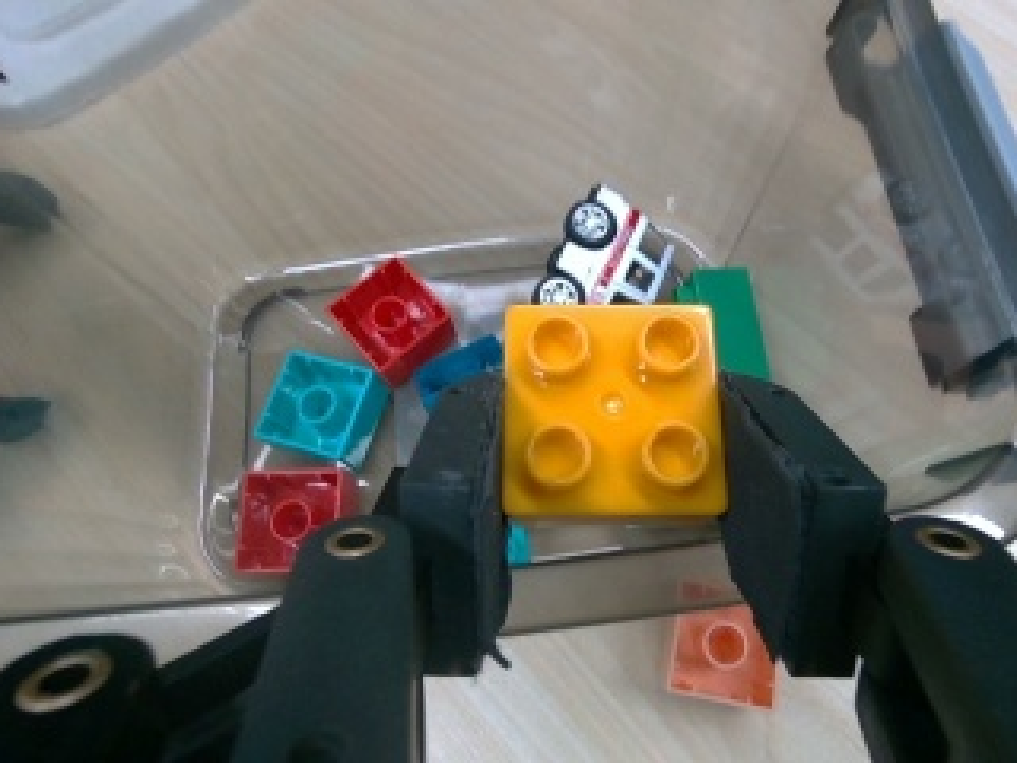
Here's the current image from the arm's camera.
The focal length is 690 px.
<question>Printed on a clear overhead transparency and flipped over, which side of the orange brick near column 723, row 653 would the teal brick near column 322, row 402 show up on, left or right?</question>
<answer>right</answer>
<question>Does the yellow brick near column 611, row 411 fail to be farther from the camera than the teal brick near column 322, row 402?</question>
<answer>yes</answer>
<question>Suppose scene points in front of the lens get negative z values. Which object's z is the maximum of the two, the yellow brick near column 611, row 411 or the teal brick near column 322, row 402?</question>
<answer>the yellow brick</answer>
